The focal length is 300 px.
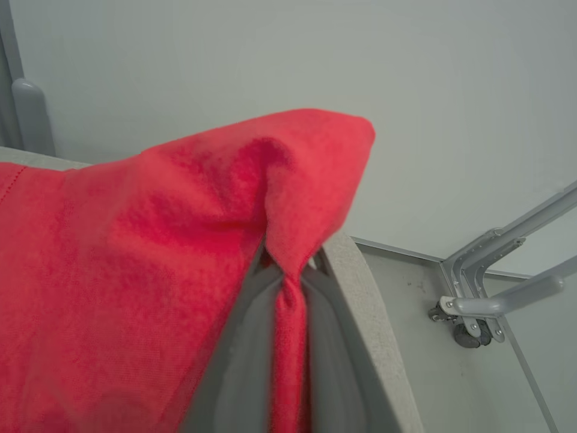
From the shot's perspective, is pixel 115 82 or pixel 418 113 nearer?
pixel 115 82

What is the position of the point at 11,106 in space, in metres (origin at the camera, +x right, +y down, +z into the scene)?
(-0.389, -0.155, 0.399)

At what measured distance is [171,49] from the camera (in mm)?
367

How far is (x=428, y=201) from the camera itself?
0.620 metres

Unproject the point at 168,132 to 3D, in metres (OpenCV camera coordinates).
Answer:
(-0.190, -0.134, 0.462)

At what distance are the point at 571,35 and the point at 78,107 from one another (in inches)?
27.52

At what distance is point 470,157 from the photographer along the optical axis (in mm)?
533

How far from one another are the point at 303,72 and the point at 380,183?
26.9cm

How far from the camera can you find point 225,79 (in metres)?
0.404

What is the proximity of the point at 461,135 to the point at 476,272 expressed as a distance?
39.6cm

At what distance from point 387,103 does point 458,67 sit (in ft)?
0.350

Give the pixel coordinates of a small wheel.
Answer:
(466, 337)

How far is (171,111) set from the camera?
0.436 meters

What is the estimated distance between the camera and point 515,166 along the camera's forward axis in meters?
0.549

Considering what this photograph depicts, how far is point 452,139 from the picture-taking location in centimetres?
50.2

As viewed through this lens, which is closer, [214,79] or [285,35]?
[285,35]

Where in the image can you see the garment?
[89,271]

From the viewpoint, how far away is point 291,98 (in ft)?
1.423

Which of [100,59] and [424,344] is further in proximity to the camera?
[424,344]
